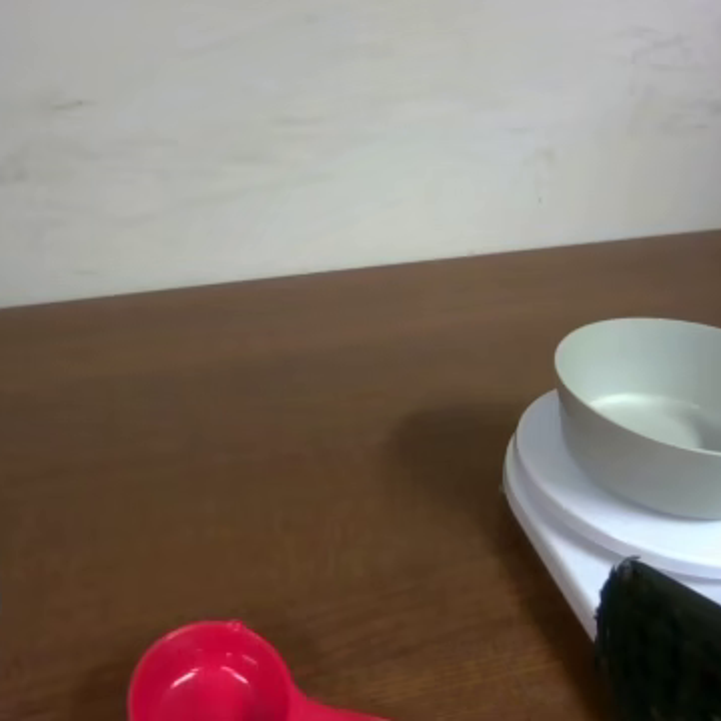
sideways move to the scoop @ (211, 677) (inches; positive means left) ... +1.4
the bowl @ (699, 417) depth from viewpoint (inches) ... 13.5
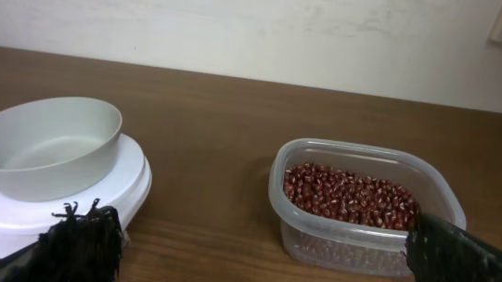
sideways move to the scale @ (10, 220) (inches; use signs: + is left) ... +8.3
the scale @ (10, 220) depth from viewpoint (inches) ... 9.5
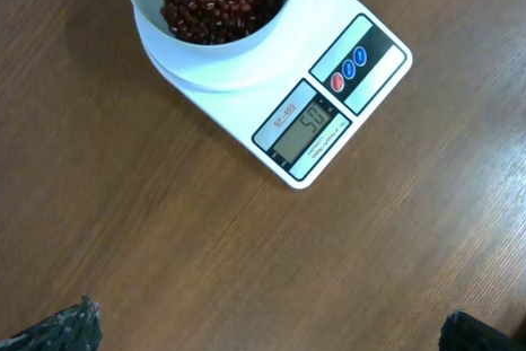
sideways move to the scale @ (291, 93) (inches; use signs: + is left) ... -0.5
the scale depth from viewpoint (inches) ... 11.9
